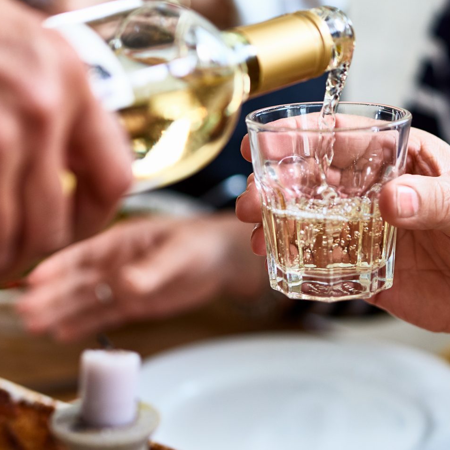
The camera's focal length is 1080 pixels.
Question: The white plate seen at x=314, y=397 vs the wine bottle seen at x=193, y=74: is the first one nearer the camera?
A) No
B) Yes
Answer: A

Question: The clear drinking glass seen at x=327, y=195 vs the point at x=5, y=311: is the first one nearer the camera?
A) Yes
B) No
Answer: A

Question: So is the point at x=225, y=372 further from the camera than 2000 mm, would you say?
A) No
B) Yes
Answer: A

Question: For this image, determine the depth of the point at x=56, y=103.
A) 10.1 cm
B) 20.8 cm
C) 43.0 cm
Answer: C

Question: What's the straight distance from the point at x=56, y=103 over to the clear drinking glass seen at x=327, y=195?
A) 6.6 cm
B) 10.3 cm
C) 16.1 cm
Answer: C

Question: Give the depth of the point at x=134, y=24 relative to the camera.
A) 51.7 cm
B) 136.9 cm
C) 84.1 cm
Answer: A

